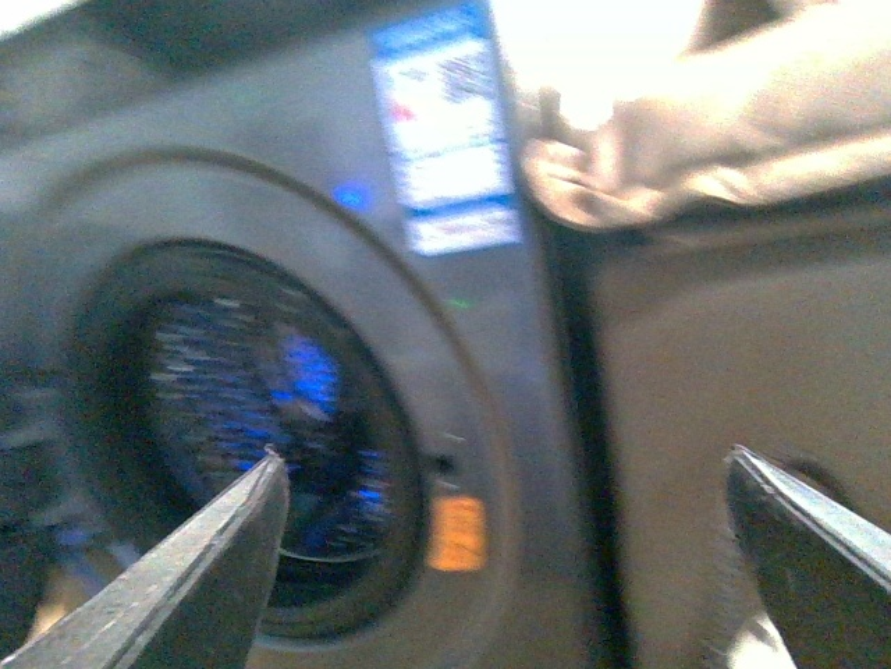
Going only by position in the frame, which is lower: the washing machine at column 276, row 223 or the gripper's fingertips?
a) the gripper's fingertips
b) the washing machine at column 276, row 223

a) the gripper's fingertips

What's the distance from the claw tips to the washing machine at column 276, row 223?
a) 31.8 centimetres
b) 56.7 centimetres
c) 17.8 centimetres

a) 31.8 centimetres

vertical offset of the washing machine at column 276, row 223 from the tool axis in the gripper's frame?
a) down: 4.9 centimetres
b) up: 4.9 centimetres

a) down: 4.9 centimetres

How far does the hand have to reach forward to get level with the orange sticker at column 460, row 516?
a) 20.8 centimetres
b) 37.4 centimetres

a) 20.8 centimetres

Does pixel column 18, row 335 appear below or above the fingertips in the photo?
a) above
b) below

a) above

